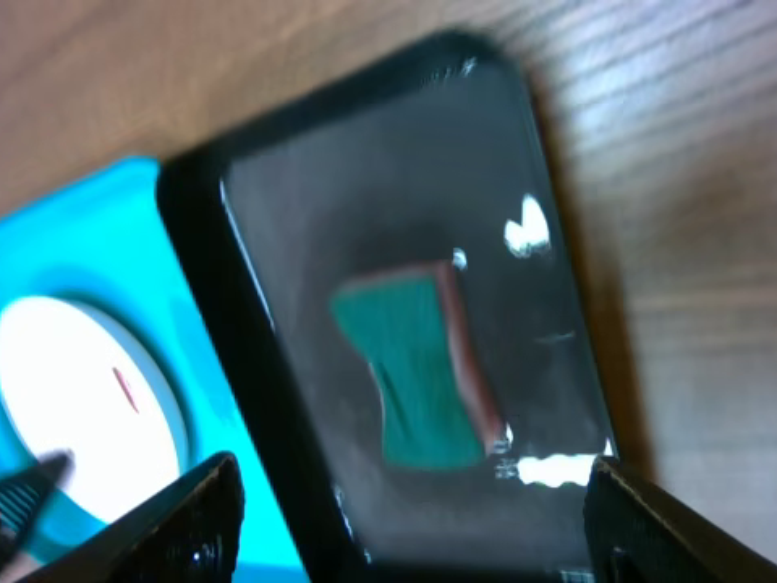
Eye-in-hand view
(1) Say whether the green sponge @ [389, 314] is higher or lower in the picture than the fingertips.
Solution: Higher
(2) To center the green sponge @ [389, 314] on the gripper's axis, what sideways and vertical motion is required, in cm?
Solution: Left by 1.2 cm and down by 5.1 cm
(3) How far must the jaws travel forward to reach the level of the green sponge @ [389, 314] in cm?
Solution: 16.6 cm
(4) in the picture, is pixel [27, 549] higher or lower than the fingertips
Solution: Lower
